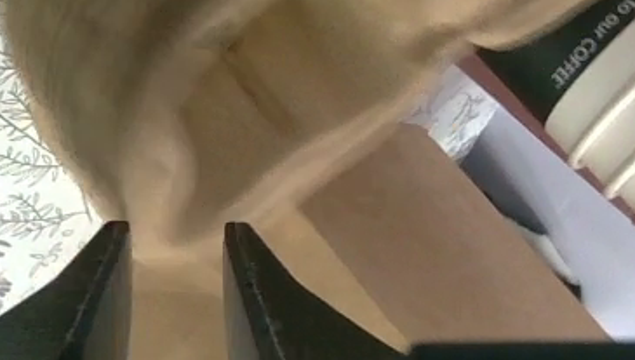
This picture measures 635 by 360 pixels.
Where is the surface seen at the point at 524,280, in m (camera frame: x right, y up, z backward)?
(0.113, -0.055, -0.446)

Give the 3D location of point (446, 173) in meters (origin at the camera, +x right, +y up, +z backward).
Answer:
(0.078, 0.005, -0.489)

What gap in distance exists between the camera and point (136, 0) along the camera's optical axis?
12.9cm

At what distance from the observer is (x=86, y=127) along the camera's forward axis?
133 millimetres

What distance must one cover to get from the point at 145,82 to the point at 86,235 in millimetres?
207

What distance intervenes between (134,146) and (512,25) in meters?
0.140

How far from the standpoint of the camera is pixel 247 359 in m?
0.101

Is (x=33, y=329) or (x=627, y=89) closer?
(x=33, y=329)

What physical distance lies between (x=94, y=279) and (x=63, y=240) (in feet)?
0.717

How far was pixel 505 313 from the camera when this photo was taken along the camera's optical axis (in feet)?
1.294

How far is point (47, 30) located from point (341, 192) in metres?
0.229

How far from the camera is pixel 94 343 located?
0.301 feet

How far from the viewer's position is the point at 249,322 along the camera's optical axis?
0.328 ft

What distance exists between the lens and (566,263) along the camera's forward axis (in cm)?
72.1

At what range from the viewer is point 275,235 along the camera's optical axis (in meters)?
0.300

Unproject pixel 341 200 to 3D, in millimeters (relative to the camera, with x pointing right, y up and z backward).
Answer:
(9, -9, -343)

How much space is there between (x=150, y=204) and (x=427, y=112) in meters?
0.397

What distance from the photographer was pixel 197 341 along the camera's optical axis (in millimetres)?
317

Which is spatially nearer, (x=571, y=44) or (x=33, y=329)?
(x=33, y=329)

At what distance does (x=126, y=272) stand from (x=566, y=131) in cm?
19.5
